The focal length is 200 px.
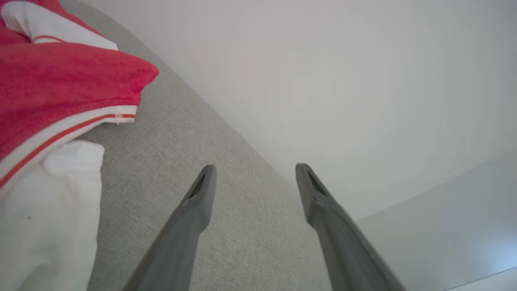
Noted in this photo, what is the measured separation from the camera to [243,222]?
277mm

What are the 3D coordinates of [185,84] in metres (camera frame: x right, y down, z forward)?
(-0.145, -0.113, 0.406)

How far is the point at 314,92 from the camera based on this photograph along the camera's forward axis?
54.7cm

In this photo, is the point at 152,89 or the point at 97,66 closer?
the point at 97,66

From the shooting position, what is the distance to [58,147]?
0.509 feet

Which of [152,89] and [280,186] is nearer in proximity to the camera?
[152,89]

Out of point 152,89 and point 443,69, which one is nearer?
point 152,89

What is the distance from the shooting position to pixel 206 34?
0.50 meters

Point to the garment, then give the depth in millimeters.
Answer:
(52, 93), 146 millimeters

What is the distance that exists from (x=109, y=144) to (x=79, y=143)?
3.6 centimetres

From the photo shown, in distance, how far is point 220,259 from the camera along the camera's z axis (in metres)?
0.22

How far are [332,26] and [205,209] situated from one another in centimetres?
51.2

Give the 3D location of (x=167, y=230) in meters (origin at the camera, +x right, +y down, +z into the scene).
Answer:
(-0.030, 0.030, 0.066)

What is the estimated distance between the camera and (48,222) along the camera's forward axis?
137mm

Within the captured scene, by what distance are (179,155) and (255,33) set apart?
0.37m

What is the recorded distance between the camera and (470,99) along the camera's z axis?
0.50 m

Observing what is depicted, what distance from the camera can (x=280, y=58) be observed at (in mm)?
506

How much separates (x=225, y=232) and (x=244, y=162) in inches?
6.10
